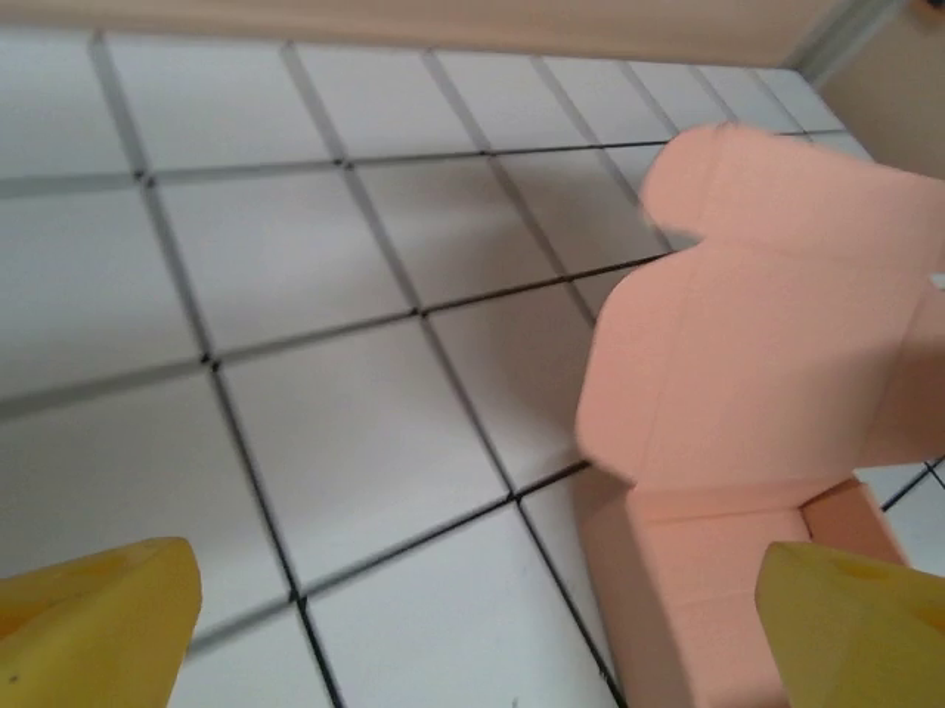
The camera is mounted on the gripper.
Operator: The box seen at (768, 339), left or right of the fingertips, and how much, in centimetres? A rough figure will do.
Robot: 12cm right
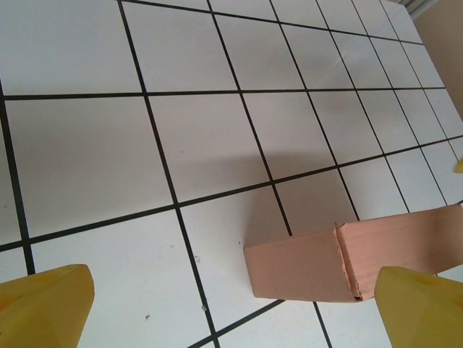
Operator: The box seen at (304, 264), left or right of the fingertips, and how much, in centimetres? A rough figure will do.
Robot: 5cm right
